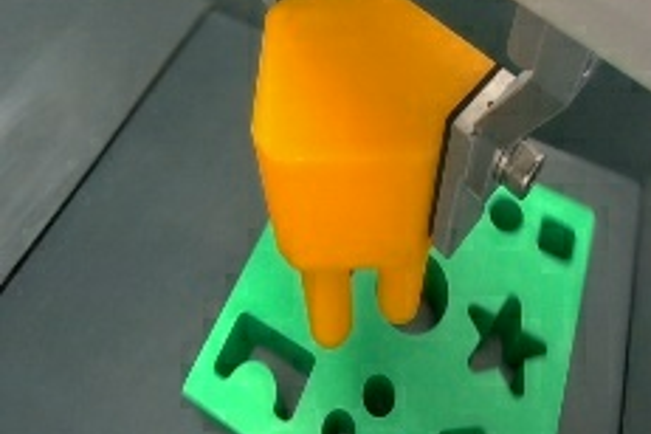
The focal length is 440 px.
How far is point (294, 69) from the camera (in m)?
0.121
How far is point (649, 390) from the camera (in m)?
0.318
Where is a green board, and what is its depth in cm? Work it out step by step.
Position in the image: (379, 421)
Edge pixels: (211, 335), (563, 398)
Apparent size = sqrt((563 - 211)^2 + (398 - 335)^2) = 358 px
Real size ≈ 23.9 cm
Distance = focal length * real size / apparent size = 440 * 23.9 / 358 = 29.4 cm
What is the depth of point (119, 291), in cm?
37.7
